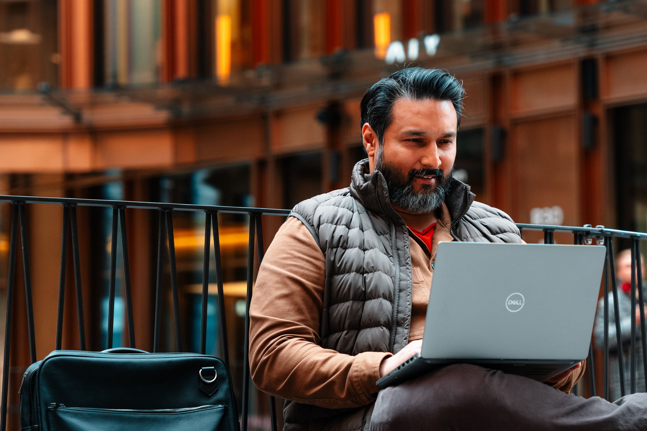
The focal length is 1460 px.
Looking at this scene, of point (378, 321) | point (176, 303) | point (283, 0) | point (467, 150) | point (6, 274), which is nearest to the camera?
point (378, 321)

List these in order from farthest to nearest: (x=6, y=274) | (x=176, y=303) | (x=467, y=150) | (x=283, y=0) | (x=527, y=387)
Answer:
(x=6, y=274), (x=283, y=0), (x=467, y=150), (x=176, y=303), (x=527, y=387)

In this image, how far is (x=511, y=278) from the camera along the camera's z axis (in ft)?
12.6

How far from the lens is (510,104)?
54.3 ft

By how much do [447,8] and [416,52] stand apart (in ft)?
2.12

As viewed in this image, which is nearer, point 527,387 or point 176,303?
point 527,387

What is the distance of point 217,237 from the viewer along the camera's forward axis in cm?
641

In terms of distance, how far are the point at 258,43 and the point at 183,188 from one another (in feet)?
11.1

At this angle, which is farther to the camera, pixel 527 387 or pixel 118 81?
pixel 118 81

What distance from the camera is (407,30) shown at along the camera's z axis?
59.0ft

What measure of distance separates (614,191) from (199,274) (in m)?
9.76

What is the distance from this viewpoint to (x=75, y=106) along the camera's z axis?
75.6 ft

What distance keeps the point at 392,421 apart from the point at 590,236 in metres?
3.42

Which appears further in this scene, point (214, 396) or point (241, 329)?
point (241, 329)

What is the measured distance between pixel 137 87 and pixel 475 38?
6.90 m

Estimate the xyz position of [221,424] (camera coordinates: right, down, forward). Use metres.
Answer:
(-0.33, 0.66, 4.64)

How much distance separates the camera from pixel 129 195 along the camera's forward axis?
24.2 m

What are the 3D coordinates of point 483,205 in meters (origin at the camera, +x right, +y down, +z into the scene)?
(0.61, -0.04, 5.58)

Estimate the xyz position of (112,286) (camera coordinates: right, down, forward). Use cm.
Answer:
(-87, 29, 599)

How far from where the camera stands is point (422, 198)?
504cm

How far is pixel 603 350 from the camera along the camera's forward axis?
7596mm

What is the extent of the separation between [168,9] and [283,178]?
366cm

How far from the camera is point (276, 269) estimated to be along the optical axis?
4.52m
